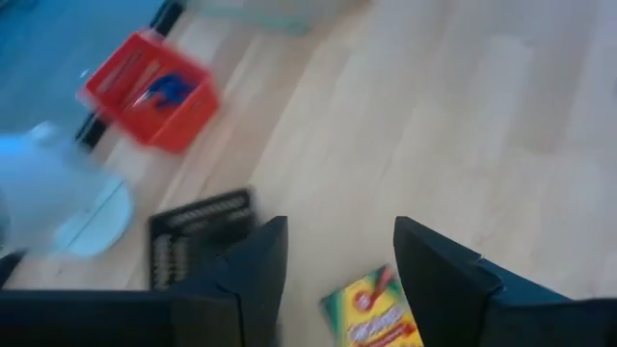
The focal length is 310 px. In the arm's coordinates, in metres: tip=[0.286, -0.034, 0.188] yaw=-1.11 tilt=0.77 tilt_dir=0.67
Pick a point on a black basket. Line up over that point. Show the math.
Black basket: pixel (198, 229)
Where the gripper would land: (364, 277)
Gap right in the image ≈ -0.174 m
Gap up in the image ≈ 0.052 m
Image right, in the arm's axes = (cos(yaw), sin(yaw)) = (cos(-1.11), sin(-1.11)) = (0.445, -0.896)
Image up, in the arm's axes = (-sin(yaw), cos(yaw)) = (0.896, 0.445)
Move = gap right × image right + gap up × image up = -0.174 × (0.445, -0.896) + 0.052 × (0.896, 0.445) = (-0.031, 0.179) m
Target = tip + move = (0.286, -0.034) + (-0.031, 0.179) = (0.255, 0.145) m
Distance to move = √((-0.031)² + 0.179²) = 0.182 m
Lined up before the move (within 0.02 m)? 0.182 ≥ 0.02, so no
